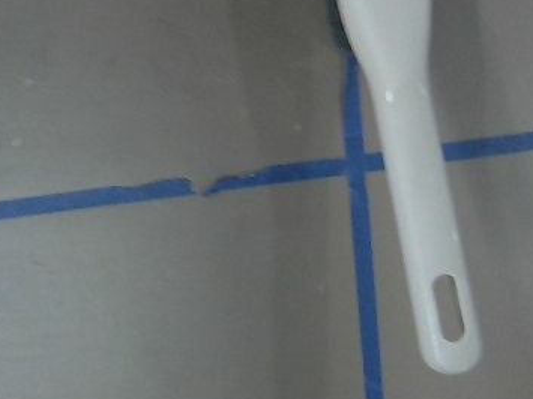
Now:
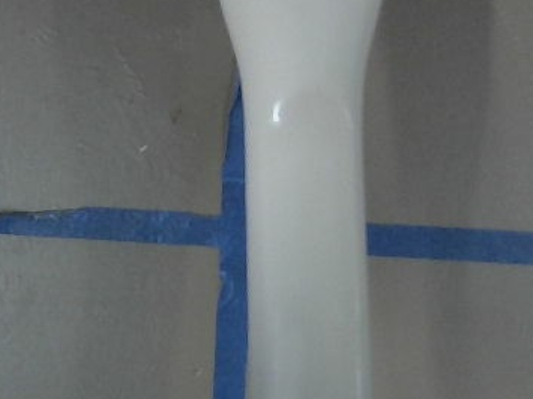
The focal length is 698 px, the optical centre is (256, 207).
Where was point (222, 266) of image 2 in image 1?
[351, 185]
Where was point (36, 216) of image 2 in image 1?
[242, 177]
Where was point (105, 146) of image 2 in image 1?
[276, 130]
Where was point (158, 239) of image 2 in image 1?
[312, 177]
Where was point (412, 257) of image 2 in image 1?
[457, 160]
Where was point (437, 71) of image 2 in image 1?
[453, 53]
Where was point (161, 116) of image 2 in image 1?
[304, 107]
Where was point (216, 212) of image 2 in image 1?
[343, 155]
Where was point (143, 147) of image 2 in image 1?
[297, 126]
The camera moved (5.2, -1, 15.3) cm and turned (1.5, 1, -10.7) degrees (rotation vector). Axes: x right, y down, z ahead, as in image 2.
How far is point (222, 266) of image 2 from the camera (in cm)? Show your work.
In image 1: (351, 185)
Lens distortion: small
Without the rotation = (351, 185) rotated by (-1.5, -1, 10.7) degrees = (339, 220)
Shift in x = 339 - 222 = 117 px
Pixels from centre = 339 - 256 = 83 px
Depth = (focal length * move right - pixels from centre * move ahead) / shift = (698 * 5.2 - 83 * 15.3) / 117 = (3629.6 - 1269.9) / 117 = 2359.7 / 117 = 20.2 cm
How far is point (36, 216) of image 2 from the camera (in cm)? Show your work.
In image 1: (242, 177)
Lens distortion: small
Without the rotation = (242, 177) rotated by (-1.5, -1, 10.7) degrees = (234, 192)
Shift in x = 234 - 36 = 198 px
Pixels from centre = 234 - 256 = -22 px
Depth = (focal length * move right - pixels from centre * move ahead) / shift = (698 * 5.2 - (-22) * 15.3) / 198 = (3629.6 - (-336.6)) / 198 = 3966.2 / 198 = 20.0 cm
